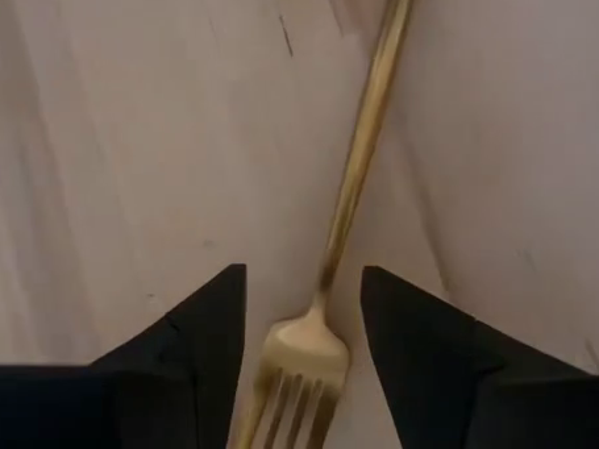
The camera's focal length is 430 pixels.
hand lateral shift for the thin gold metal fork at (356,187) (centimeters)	right: 1.5
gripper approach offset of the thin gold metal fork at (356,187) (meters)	0.029
